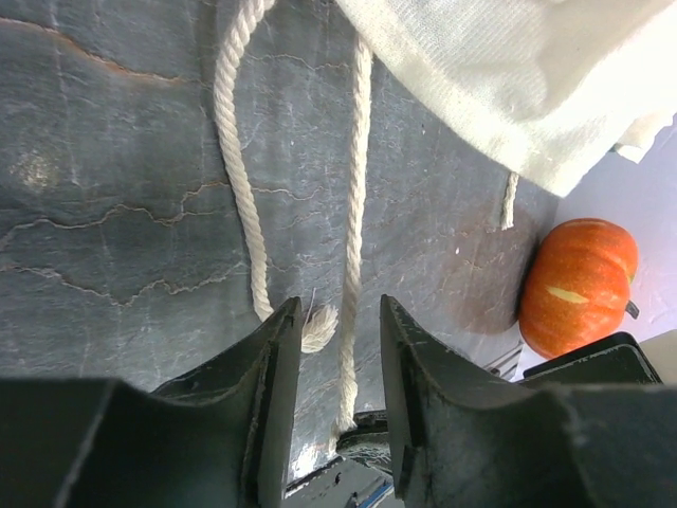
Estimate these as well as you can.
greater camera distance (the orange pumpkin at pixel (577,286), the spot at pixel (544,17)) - the orange pumpkin at pixel (577,286)
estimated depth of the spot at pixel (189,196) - 0.136 m
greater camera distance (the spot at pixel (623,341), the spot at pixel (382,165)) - the spot at pixel (382,165)
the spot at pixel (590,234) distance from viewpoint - 0.596 m
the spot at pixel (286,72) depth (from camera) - 0.156 m
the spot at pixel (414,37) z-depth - 0.110 m
